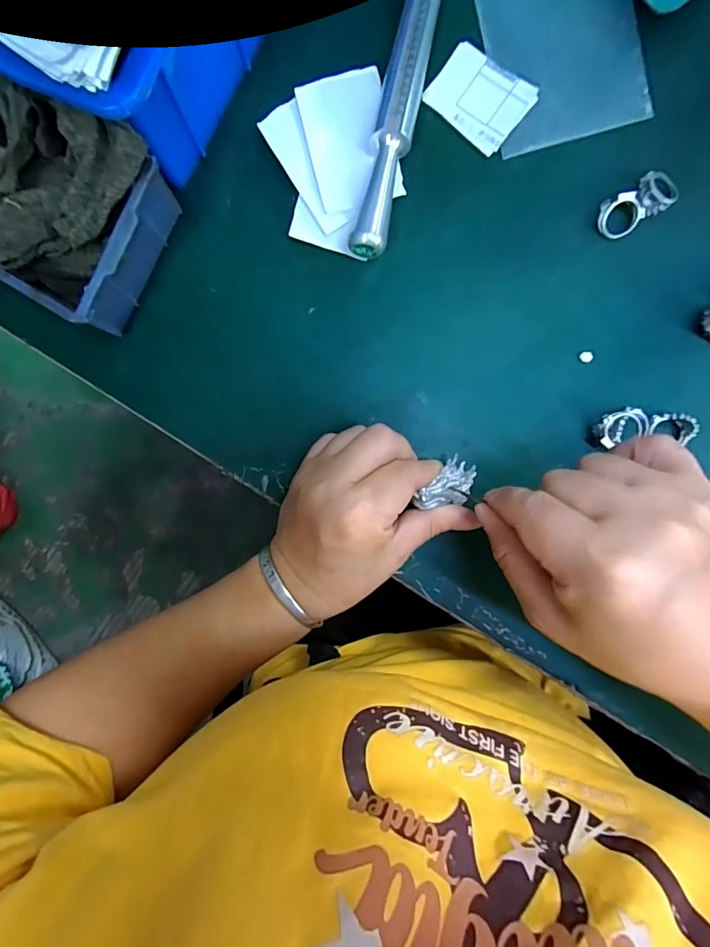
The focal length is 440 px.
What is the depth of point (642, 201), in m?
0.235
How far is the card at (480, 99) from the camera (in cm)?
24.8
